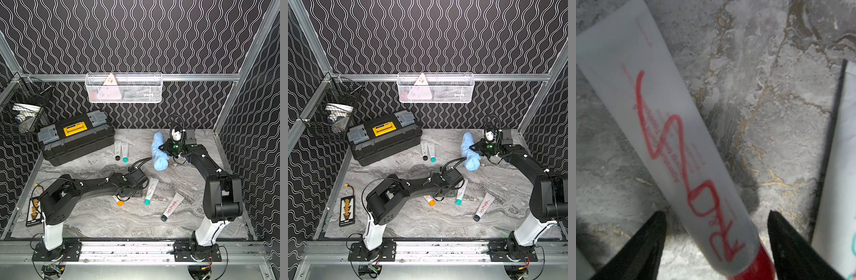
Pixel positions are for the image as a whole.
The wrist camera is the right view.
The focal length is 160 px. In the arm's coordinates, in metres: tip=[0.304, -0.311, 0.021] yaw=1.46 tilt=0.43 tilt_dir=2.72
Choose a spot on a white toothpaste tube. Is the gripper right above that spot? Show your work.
White toothpaste tube: pixel (662, 135)
Going straight down, the gripper lands at: (719, 223)
Error right in the image: about -0.030 m
Error up in the image: about 0.051 m
Image right, in the arm's axes = (cos(yaw), sin(yaw)) = (cos(1.46), sin(1.46)) = (0.111, 0.994)
Image up, in the arm's axes = (-sin(yaw), cos(yaw)) = (-0.994, 0.111)
Move = error right * image right + error up * image up = -0.030 * (0.111, 0.994) + 0.051 * (-0.994, 0.111) = (-0.054, -0.024) m
Goal = tip + move = (0.304, -0.311) + (-0.054, -0.024) = (0.250, -0.335) m
Length of the move = sqrt((-0.054)^2 + (-0.024)^2) = 0.059 m
Lined up (within 0.02 m)? 0.059 >= 0.02, so no
